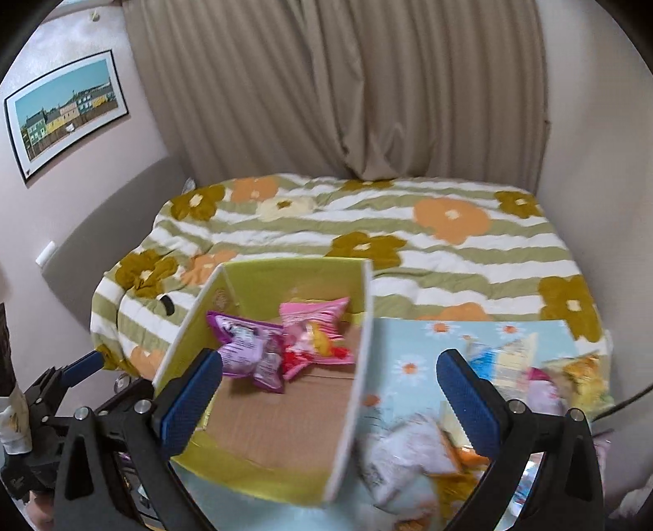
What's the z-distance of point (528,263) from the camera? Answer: 0.596 m.
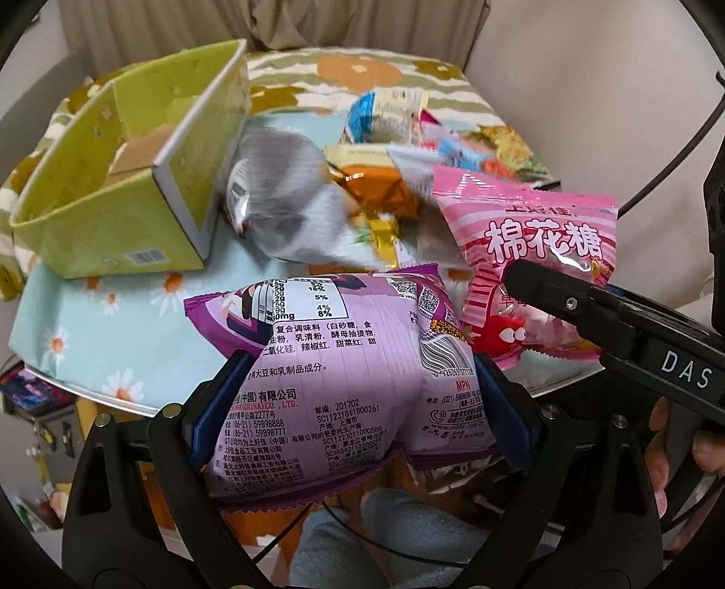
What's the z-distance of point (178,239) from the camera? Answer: 0.196 m.
